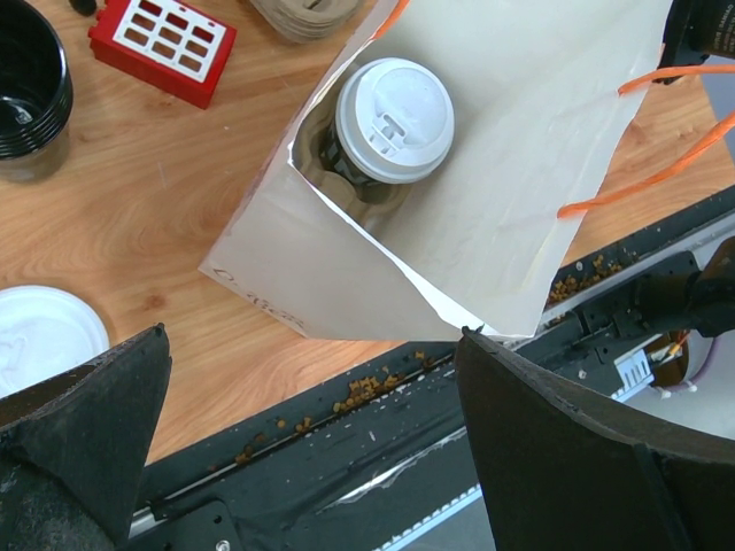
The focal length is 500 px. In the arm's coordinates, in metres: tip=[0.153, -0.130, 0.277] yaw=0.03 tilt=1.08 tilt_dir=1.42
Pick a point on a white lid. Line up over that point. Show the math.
White lid: pixel (29, 333)
Where the gripper would land: (206, 349)
Gap right in the picture ≈ -0.123 m
Gap up in the picture ≈ 0.009 m
Picture right, in the arm's axes = (cos(yaw), sin(yaw)) = (cos(0.03), sin(0.03)) = (1.000, 0.030)
Picture up, in the arm's axes = (-sin(yaw), cos(yaw)) = (-0.030, 1.000)
Move = gap right × picture right + gap up × picture up = -0.123 × (1.000, 0.030) + 0.009 × (-0.030, 1.000) = (-0.123, 0.005) m
Goal = tip + move = (0.153, -0.130) + (-0.123, 0.005) = (0.030, -0.125) m
Length of the move = √((-0.123)² + 0.005²) = 0.123 m
Lined up before the move (within 0.02 m)? 0.123 ≥ 0.02, so no
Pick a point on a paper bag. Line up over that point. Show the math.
Paper bag: pixel (532, 60)
Where the gripper would land: (206, 349)
Gap right in the picture ≈ 0.175 m
Gap up in the picture ≈ 0.184 m
Picture right, in the arm's axes = (cos(yaw), sin(yaw)) = (cos(0.03), sin(0.03)) = (1.000, 0.030)
Picture up, in the arm's axes = (-sin(yaw), cos(yaw)) = (-0.030, 1.000)
Move = gap right × picture right + gap up × picture up = 0.175 × (1.000, 0.030) + 0.184 × (-0.030, 1.000) = (0.169, 0.189) m
Goal = tip + move = (0.153, -0.130) + (0.169, 0.189) = (0.322, 0.059) m
Length of the move = √(0.169² + 0.189²) = 0.254 m
Lined up before the move (within 0.02 m)? 0.254 ≥ 0.02, so no
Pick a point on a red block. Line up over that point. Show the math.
Red block: pixel (160, 40)
Where the gripper would land: (206, 349)
Gap right in the picture ≈ -0.052 m
Gap up in the picture ≈ 0.239 m
Picture right, in the arm's axes = (cos(yaw), sin(yaw)) = (cos(0.03), sin(0.03)) = (1.000, 0.030)
Picture up, in the arm's axes = (-sin(yaw), cos(yaw)) = (-0.030, 1.000)
Move = gap right × picture right + gap up × picture up = -0.052 × (1.000, 0.030) + 0.239 × (-0.030, 1.000) = (-0.059, 0.237) m
Goal = tip + move = (0.153, -0.130) + (-0.059, 0.237) = (0.094, 0.107) m
Length of the move = √((-0.059)² + 0.237²) = 0.244 m
Lined up before the move (within 0.02 m)? 0.244 ≥ 0.02, so no
